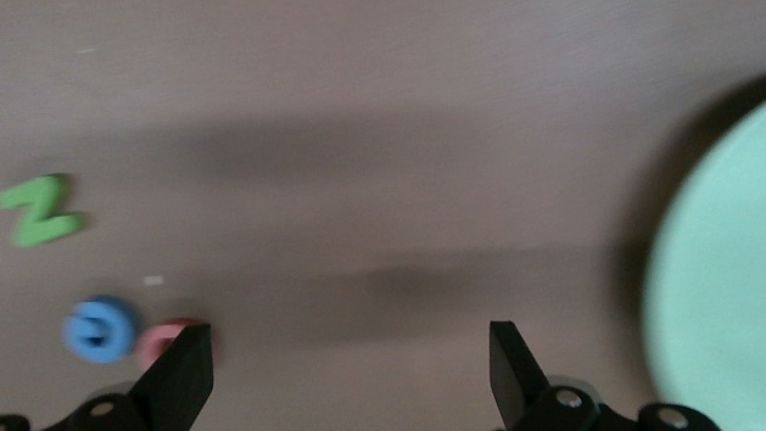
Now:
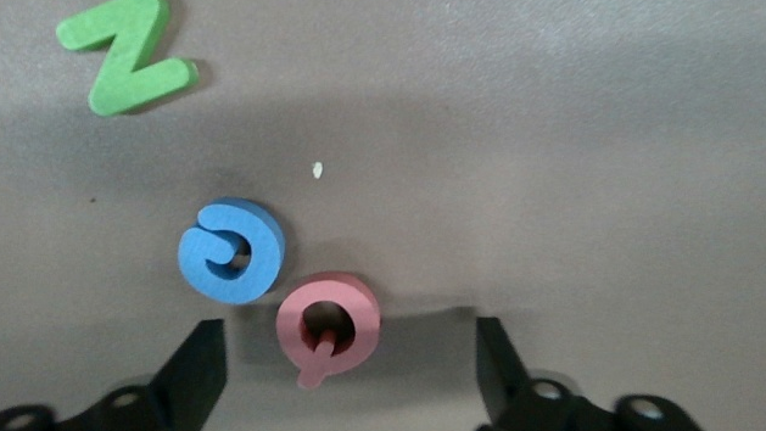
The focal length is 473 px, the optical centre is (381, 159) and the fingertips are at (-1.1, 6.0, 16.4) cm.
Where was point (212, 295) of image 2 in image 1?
[85, 357]
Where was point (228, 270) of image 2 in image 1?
[95, 342]
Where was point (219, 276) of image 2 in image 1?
[89, 346]
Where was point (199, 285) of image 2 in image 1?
[76, 352]
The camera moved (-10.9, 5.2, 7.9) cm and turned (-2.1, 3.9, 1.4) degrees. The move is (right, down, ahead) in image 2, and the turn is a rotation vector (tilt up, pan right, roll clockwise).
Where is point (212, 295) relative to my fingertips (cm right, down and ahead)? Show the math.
Same point in image 1: (85, 357)
Lens distortion: small
Corrected for the turn = (85, 357) rotated by (2.1, -3.9, -1.4) degrees = (48, 353)
Parallax in x = 48 − 212 = -164 px
Pixels from centre = 48 − 381 = -333 px
Depth = (focal length × move right − pixels from centre × move ahead) ÷ parallax = (473 × (-10.9) − (-333) × 7.9) ÷ (-164) = (-5155.7 − (-2630.7)) ÷ (-164) = -2525 ÷ (-164) = 15.4 cm
Right of the camera = (x − centre x) × depth ÷ focal length = (212 − 381) × 15.4 ÷ 473 = -5.5 cm
Down from the camera = (y − centre y) × depth ÷ focal length = (295 − 159) × 15.4 ÷ 473 = 4.4 cm
From the fingertips = (right, down, depth) − fingertips = (-5.5, 4.4, 15.4) − (-1.1, 6.0, 16.4) = (-4.4, -1.6, -1.0) cm
Would closing now pinch that exact spot? maybe
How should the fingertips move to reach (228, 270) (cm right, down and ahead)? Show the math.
Same point in image 1: (95, 342)
Lens distortion: small
Corrected for the turn = (95, 342) rotated by (2.1, -3.9, -1.4) degrees = (58, 337)
Parallax in x = 58 − 228 = -170 px
Pixels from centre = 58 − 381 = -323 px
Depth = (focal length × move right − pixels from centre × move ahead) ÷ parallax = (473 × (-10.9) − (-323) × 7.9) ÷ (-170) = (-5155.7 − (-2551.7)) ÷ (-170) = -2604 ÷ (-170) = 15.3 cm
Right of the camera = (x − centre x) × depth ÷ focal length = (228 − 381) × 15.3 ÷ 473 = -4.9 cm
Down from the camera = (y − centre y) × depth ÷ focal length = (270 − 159) × 15.3 ÷ 473 = 3.6 cm
From the fingertips = (right, down, depth) − fingertips = (-4.9, 3.6, 15.3) − (-1.1, 6.0, 16.4) = (-3.8, -2.4, -1.1) cm
Would closing now pinch that exact spot? no
